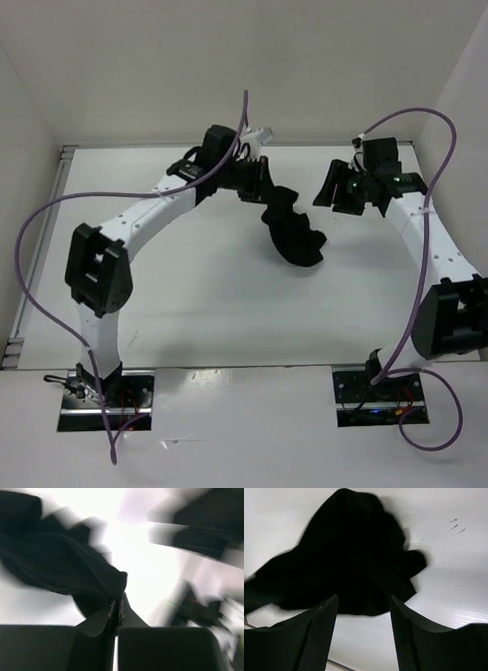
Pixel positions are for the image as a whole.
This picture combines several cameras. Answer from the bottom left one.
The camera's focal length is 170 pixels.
From where the picture was taken, the spot at pixel (186,529) is about 15.8 centimetres away.
The camera is separated from the clothing at (51,559) by 25.7 centimetres.
The image puts the spot at pixel (222,598) at a depth of 45.5 centimetres.
In the real scene, the clothing at (51,559) and the spot at pixel (55,533) are separated by 5.2 centimetres, point to point.
The vector from the spot at pixel (60,517) to the spot at pixel (54,607) has a length of 16.9 centimetres.
